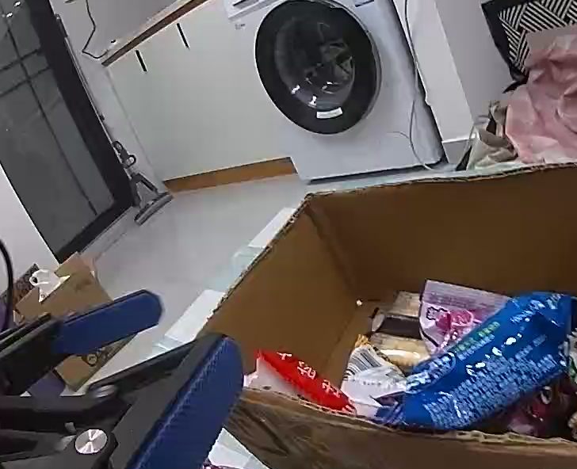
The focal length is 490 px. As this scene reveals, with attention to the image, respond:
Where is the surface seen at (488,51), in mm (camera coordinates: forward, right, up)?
(1521, 678, 650)

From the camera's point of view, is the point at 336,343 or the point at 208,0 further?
the point at 208,0

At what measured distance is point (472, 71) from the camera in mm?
1419

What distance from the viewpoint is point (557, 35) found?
58.13 inches

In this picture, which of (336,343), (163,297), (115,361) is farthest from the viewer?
(163,297)

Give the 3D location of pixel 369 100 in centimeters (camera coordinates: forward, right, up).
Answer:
(147.9, 24.6, 42.2)

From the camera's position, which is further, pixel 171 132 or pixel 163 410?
pixel 171 132

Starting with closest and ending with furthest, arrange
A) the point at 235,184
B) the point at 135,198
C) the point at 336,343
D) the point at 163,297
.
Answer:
the point at 336,343
the point at 163,297
the point at 235,184
the point at 135,198

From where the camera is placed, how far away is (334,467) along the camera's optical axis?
0.20 metres

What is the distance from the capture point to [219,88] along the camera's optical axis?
205.4 cm

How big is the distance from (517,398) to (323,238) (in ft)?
0.69

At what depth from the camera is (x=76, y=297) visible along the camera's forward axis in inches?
56.42

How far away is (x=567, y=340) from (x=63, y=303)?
151.5 cm

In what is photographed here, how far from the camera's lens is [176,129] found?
95.93 inches

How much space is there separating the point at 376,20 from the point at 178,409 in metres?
1.44

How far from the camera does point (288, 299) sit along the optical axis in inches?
11.94

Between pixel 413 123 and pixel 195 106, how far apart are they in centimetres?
115.8

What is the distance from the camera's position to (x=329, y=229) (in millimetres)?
328

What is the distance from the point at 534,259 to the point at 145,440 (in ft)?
0.78

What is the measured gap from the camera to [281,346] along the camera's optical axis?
295 mm

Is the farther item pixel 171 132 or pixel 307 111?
pixel 171 132

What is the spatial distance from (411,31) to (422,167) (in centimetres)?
46.8

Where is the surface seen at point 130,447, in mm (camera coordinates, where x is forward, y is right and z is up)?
(78, -30, -37)
